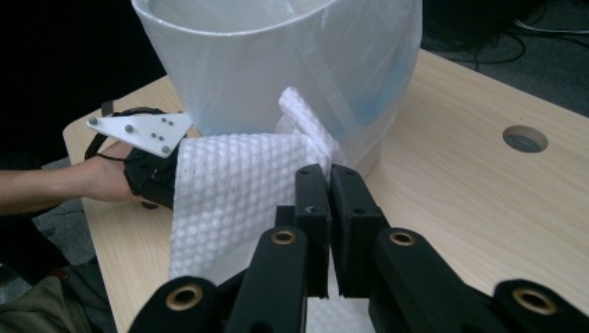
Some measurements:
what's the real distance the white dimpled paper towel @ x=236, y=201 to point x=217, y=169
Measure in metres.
0.016

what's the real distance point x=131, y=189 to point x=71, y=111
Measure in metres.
1.098

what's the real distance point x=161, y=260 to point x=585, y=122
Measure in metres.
0.559

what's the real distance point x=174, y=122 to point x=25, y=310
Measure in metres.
0.368

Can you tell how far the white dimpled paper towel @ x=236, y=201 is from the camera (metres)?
0.125

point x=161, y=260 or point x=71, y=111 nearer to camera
point x=161, y=260

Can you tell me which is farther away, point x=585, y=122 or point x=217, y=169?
point x=585, y=122

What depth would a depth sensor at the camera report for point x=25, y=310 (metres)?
0.414

